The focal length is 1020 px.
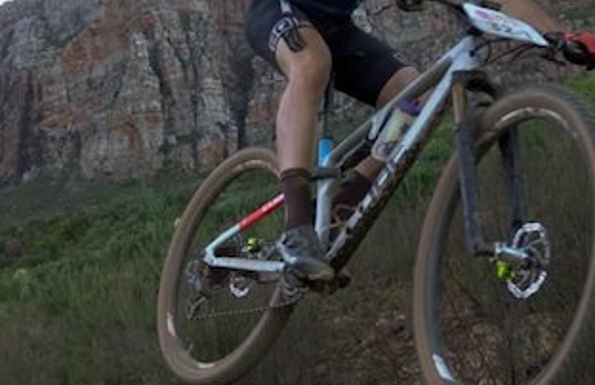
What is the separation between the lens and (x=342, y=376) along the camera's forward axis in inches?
351

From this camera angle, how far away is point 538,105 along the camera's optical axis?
171 inches

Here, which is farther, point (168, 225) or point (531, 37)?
point (168, 225)

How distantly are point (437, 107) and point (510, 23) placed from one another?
1.89 ft

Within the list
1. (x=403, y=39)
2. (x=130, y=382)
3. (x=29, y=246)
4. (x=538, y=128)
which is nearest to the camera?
(x=538, y=128)

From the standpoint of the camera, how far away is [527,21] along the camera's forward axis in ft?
15.5

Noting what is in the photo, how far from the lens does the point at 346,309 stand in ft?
33.7

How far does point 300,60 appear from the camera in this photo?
204 inches

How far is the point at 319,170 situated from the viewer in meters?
5.27

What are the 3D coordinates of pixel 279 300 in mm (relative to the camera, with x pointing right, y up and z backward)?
(-101, -559, -5412)

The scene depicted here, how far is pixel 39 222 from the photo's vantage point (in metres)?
39.0

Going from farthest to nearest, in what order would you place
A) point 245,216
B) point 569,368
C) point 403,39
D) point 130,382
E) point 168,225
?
point 403,39 → point 168,225 → point 130,382 → point 245,216 → point 569,368

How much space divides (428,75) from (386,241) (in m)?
6.22

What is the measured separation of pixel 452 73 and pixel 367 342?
5032 millimetres

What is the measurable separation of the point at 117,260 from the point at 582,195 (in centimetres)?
1227

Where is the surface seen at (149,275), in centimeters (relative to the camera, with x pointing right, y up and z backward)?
(-196, -110, -1352)

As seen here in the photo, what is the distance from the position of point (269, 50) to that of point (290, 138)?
0.52 metres

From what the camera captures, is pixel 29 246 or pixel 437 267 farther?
pixel 29 246

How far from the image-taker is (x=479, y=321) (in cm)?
734

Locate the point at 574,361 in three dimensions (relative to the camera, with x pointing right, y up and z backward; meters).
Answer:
(0.97, -0.59, -3.85)

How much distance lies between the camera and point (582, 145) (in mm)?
4076

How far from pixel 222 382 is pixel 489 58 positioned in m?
2.65

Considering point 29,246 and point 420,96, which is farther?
point 29,246
